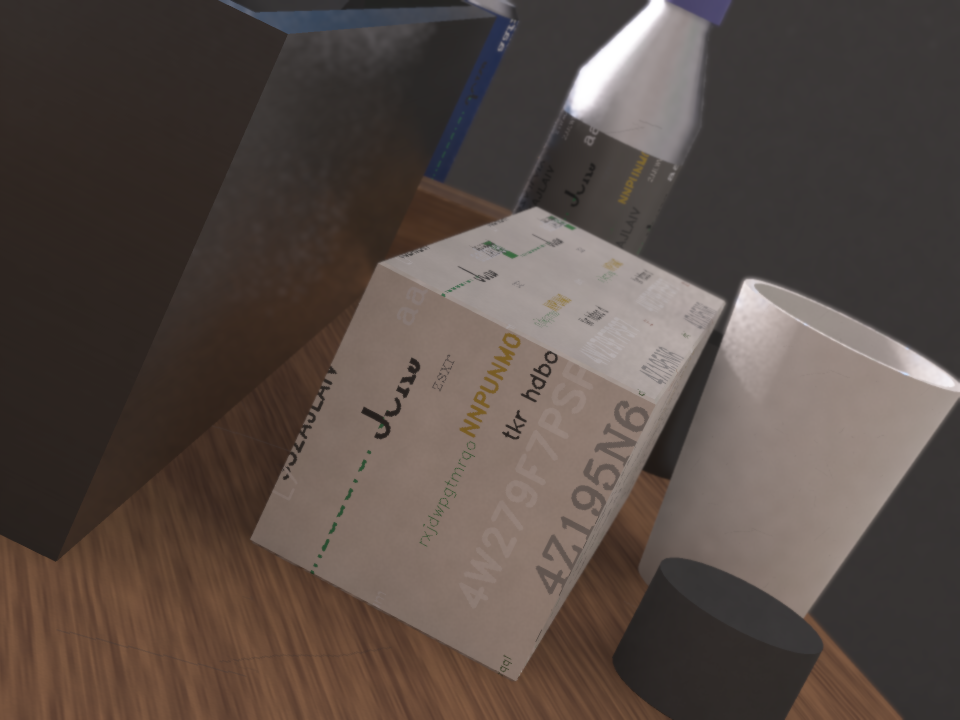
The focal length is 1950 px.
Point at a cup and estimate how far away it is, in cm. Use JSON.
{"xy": [795, 444], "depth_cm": 54.8}
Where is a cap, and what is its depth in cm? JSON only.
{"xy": [714, 647], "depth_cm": 47.7}
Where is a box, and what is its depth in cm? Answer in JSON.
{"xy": [485, 429], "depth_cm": 45.0}
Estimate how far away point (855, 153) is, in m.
2.941
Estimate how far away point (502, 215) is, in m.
0.850
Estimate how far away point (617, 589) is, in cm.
56.2
